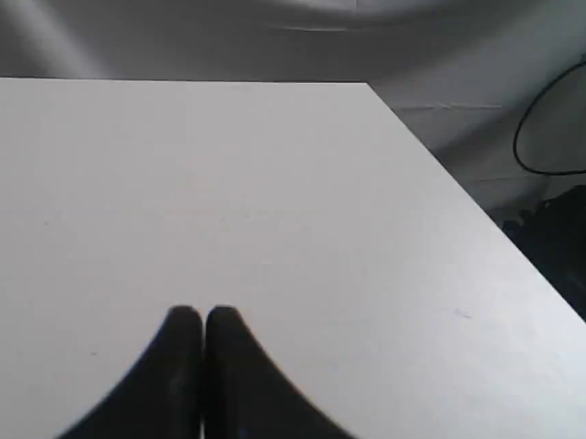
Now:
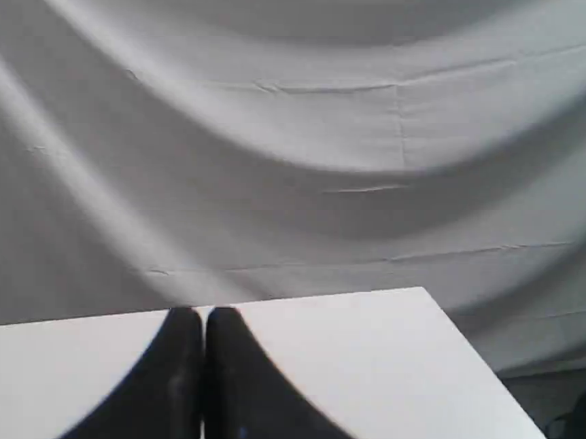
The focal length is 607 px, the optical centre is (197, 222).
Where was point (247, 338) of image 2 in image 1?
on the gripper
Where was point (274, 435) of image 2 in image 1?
on the gripper
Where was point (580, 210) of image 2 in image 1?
[516, 73]
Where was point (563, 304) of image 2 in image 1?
[484, 170]
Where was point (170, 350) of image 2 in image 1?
on the gripper
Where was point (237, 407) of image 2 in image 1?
on the gripper
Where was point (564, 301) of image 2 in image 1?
[485, 168]
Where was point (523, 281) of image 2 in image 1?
[450, 143]
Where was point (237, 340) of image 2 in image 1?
on the gripper
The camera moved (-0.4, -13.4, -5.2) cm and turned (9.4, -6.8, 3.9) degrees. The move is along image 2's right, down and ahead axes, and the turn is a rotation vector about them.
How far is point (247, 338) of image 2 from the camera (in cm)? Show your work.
Same point in image 1: it moves with the camera, so can't triangulate
Estimated depth ≈ 10.1 cm
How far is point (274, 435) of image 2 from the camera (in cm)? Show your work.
Same point in image 1: it moves with the camera, so can't triangulate
Estimated depth ≈ 7.1 cm
